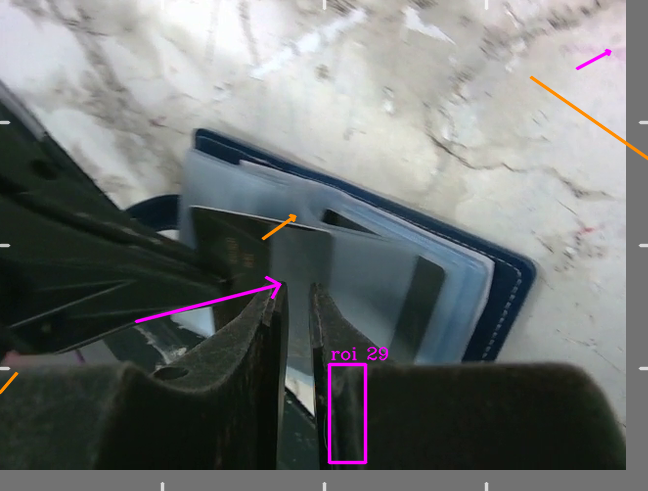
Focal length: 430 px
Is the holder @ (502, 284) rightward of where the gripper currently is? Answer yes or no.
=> Yes
